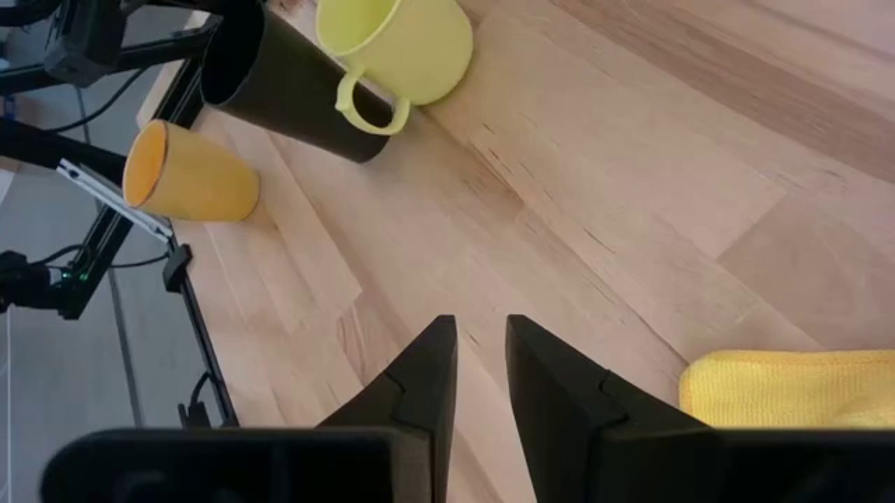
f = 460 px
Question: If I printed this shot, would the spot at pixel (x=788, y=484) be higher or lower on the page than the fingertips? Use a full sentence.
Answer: In the shot, the spot at pixel (x=788, y=484) appears lower than the fingertips.

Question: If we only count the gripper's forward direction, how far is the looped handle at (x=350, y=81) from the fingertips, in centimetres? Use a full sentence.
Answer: In the pointing direction, the distance still to close between the jaws and the looped handle at (x=350, y=81) is 23.2 centimetres.

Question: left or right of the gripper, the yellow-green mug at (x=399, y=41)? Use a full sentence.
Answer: The yellow-green mug at (x=399, y=41) is positioned to the gripper's left.

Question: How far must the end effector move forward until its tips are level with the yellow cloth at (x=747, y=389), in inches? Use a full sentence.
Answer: Along where the gripper points, the separation between its tips and the yellow cloth at (x=747, y=389) is 3.0 inches.

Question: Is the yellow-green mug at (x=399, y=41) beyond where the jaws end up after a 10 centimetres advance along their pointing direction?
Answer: yes

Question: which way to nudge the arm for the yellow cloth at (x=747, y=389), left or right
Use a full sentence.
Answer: The side of the gripper that the yellow cloth at (x=747, y=389) is on is the right.

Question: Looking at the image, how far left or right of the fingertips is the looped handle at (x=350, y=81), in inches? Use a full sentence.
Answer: Lining my fingers up with the looped handle at (x=350, y=81) takes a sideways move of 2.9 inches left.

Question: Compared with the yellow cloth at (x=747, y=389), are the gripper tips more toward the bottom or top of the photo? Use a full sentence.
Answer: The gripper tips are nearer the top of the photo than the yellow cloth at (x=747, y=389).

